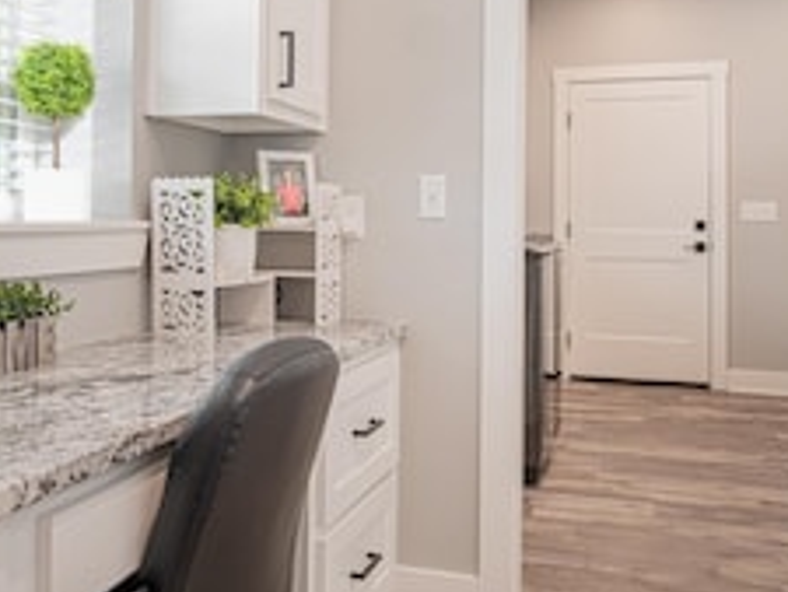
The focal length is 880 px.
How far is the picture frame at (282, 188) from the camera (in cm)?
235.0
